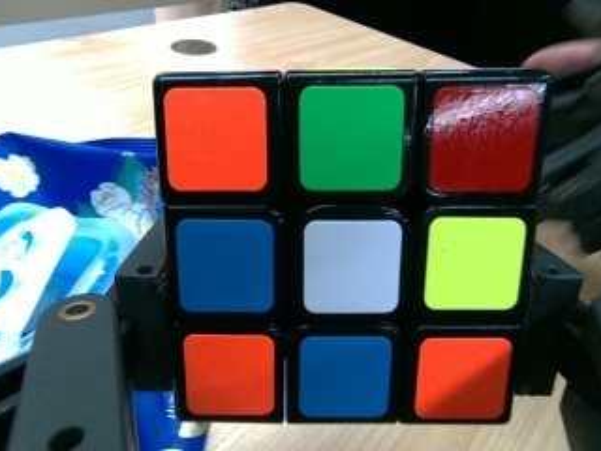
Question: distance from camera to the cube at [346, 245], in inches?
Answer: roughly 2.7 inches

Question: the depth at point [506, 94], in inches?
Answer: roughly 2.5 inches

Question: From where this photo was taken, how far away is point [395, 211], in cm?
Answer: roughly 6.8 centimetres

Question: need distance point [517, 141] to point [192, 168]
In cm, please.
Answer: roughly 5.2 centimetres

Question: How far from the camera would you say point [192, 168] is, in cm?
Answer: roughly 6.8 centimetres

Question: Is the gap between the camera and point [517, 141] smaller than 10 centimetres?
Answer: yes

